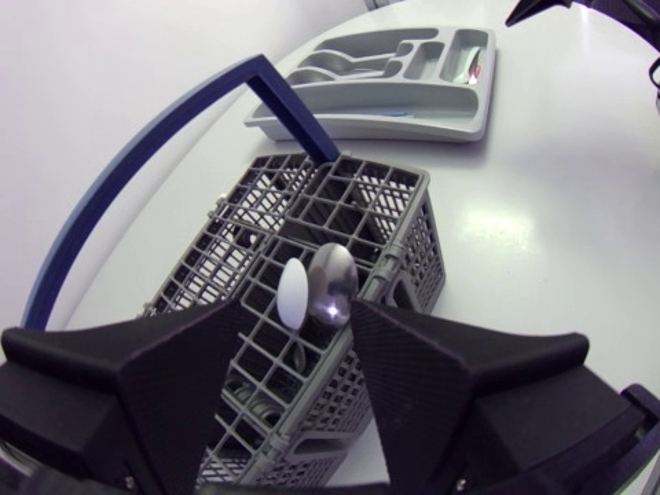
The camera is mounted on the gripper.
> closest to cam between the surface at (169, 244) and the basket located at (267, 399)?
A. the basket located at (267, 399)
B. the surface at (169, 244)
A
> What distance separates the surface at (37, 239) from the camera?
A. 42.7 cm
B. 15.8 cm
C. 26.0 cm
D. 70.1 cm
A
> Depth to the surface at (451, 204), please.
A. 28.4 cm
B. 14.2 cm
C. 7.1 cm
A
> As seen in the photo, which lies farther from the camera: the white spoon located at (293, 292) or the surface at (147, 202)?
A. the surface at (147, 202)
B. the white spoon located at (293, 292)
A
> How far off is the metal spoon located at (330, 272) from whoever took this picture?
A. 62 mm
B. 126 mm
B
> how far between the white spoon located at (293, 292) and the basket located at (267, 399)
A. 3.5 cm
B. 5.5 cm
B
